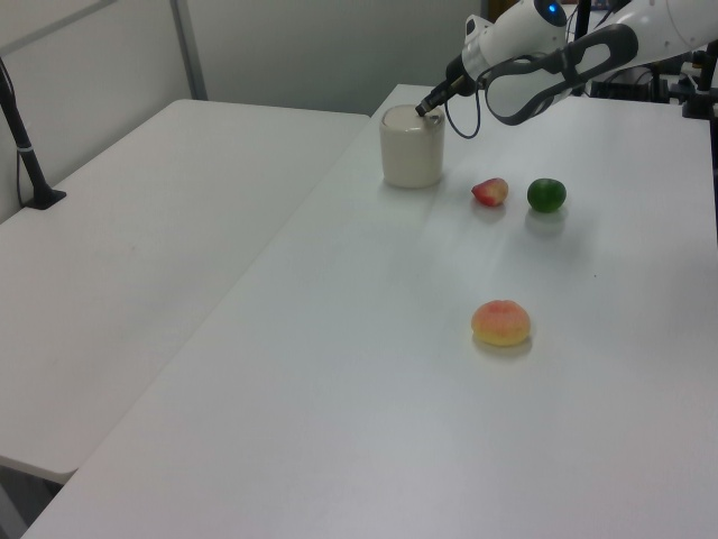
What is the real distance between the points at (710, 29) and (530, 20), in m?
0.281
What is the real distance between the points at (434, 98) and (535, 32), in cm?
24.3
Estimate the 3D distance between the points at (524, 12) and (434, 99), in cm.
24.4
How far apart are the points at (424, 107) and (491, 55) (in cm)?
22.1
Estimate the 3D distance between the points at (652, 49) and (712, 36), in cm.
7.8
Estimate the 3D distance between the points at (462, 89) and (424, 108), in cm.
12.3
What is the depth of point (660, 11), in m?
0.961
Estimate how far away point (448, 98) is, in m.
1.331
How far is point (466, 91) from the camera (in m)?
1.286
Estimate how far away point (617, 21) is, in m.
0.990
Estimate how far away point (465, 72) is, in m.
1.257
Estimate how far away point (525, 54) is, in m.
1.168
